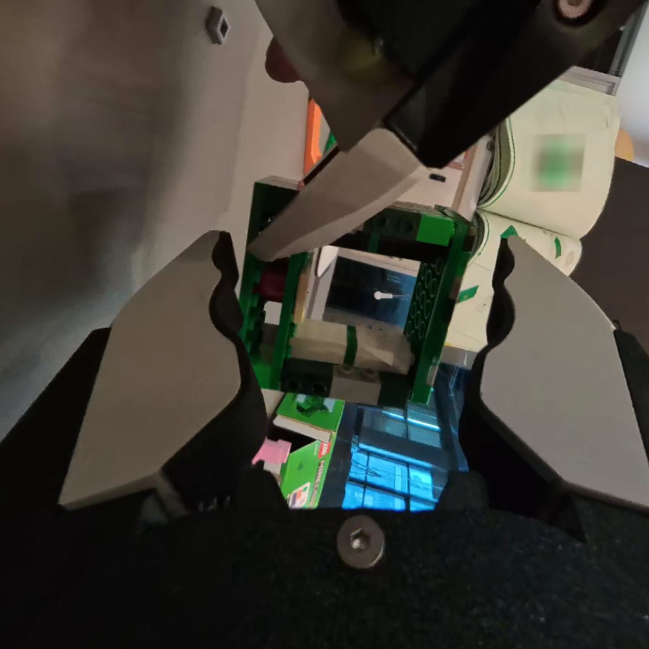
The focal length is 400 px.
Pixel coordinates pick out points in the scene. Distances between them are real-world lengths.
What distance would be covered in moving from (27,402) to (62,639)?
77 millimetres

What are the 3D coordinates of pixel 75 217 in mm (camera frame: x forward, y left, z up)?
(102, 59, 27)

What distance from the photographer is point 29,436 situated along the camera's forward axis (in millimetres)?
74

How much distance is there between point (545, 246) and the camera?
0.48 meters

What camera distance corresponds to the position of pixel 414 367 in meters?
0.14

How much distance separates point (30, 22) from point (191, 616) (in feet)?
0.32

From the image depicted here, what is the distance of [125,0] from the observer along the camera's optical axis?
9.0 centimetres

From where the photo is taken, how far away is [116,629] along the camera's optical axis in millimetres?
51

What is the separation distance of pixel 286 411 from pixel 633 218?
0.54 meters

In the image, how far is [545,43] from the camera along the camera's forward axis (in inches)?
2.27

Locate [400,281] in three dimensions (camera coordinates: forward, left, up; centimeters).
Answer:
(362.9, -72.8, 43.4)

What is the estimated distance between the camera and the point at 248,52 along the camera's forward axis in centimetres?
15.2

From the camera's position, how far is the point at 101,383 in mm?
81

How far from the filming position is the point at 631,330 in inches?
22.88

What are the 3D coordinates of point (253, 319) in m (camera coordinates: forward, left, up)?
(0.130, 0.021, 0.004)
